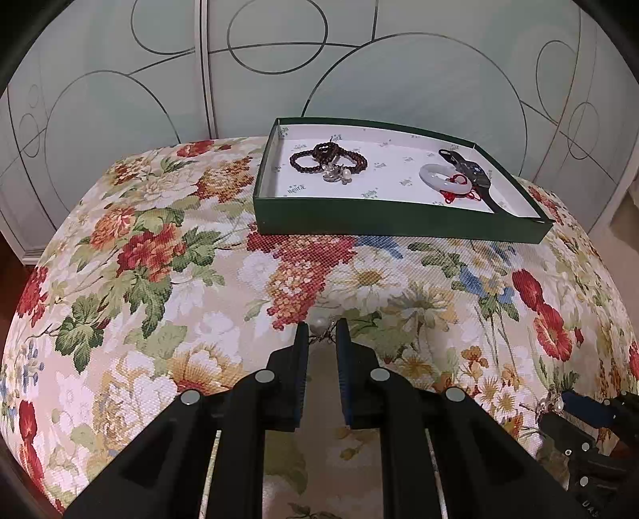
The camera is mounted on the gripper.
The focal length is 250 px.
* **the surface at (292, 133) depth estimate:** 30.4 centimeters
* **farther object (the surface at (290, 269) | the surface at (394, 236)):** the surface at (394, 236)
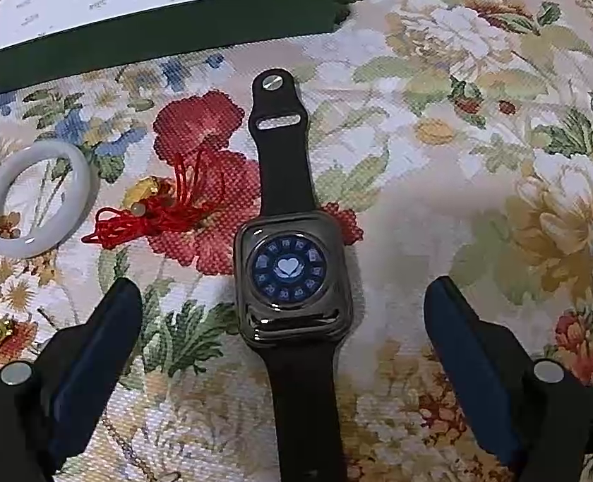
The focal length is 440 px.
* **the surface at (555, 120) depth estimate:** 18.9 centimeters
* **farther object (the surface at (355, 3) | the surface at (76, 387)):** the surface at (355, 3)
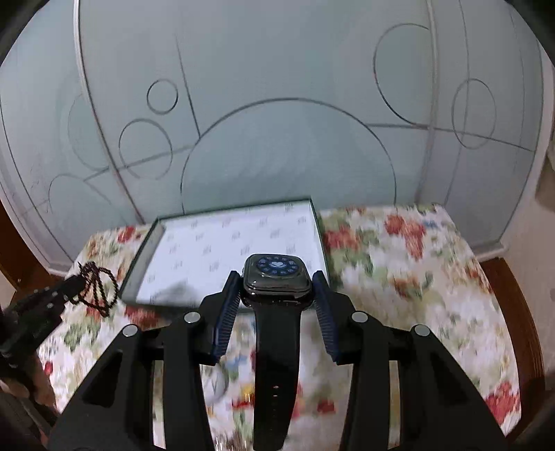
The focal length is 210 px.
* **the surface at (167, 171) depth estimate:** 41.0 centimeters
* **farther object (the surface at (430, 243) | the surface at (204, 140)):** the surface at (204, 140)
